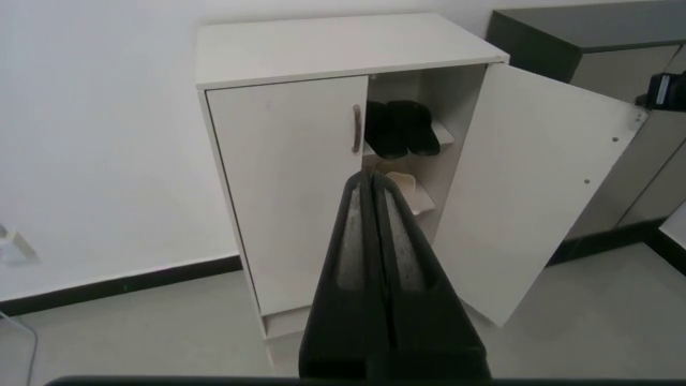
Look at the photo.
### Which has the larger depth value, the cabinet located at [333, 48] or the spot at [455, 183]?
(1) the spot at [455, 183]
(2) the cabinet located at [333, 48]
(1)

### What's the camera depth reading for the slippers located at [405, 127]?
(1) 41.2 cm
(2) 235.4 cm
(3) 131.6 cm
(4) 73.6 cm
(4)

### The slippers located at [405, 127] and the cabinet located at [333, 48]: distance?
(1) 5.4 cm
(2) 14.9 cm
(3) 24.8 cm
(4) 8.9 cm
(3)

### camera to the spot at [169, 79] distance pls
(1) 104.6 cm
(2) 69.6 cm
(2)

### nearer the camera? the spot at [164, 349] or the spot at [189, 49]
(1) the spot at [164, 349]
(2) the spot at [189, 49]
(2)

### Quick check: how far is the spot at [455, 183] from the spot at [169, 79]?
(1) 121.2 cm
(2) 86.3 cm
(3) 43.8 cm
(4) 61.5 cm
(4)

### Depth order question: does the spot at [196, 257] come after the spot at [207, 183] going away from the camera?
(1) No
(2) Yes
(2)

